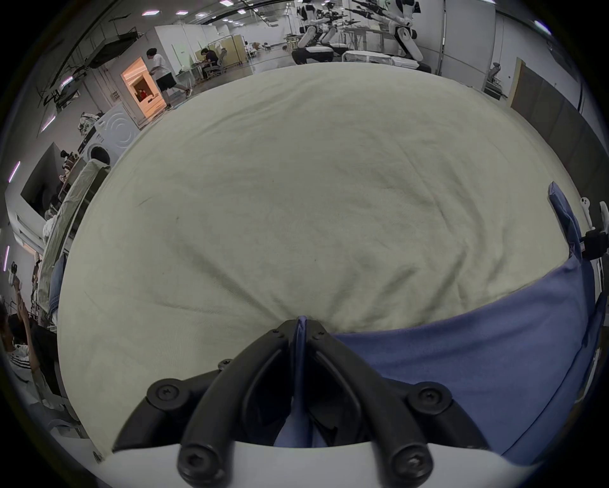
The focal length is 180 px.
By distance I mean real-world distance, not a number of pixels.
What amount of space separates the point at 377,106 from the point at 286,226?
0.225 m

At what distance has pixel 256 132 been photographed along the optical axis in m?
0.184

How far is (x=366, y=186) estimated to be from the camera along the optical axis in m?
0.125

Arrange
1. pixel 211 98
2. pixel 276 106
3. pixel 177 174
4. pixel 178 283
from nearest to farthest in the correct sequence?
pixel 178 283 < pixel 177 174 < pixel 276 106 < pixel 211 98

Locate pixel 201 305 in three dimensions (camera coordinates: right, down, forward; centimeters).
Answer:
(-6.7, 4.0, 10.1)

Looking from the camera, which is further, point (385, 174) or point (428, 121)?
point (428, 121)

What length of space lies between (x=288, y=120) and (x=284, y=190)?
0.124 metres

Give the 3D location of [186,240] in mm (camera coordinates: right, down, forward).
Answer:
(-96, -3, 125)

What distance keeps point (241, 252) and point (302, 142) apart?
0.401 feet

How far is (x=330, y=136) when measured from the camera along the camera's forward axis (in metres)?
0.159

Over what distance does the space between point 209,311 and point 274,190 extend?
99 mm

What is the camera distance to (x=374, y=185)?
12.5cm

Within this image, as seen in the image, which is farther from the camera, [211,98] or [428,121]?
[211,98]

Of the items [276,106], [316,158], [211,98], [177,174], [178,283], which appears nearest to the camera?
[178,283]

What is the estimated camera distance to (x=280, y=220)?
0.120 meters

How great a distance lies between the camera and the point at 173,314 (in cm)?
10.1

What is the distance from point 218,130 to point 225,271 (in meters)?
0.227

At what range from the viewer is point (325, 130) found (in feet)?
0.545

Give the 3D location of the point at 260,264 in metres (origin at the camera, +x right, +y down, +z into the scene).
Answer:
(-0.028, 0.012, 0.111)

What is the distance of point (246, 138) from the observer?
0.182 m

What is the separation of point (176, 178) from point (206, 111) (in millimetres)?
253

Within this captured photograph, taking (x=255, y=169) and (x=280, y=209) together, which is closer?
(x=280, y=209)

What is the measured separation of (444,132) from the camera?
0.154 metres
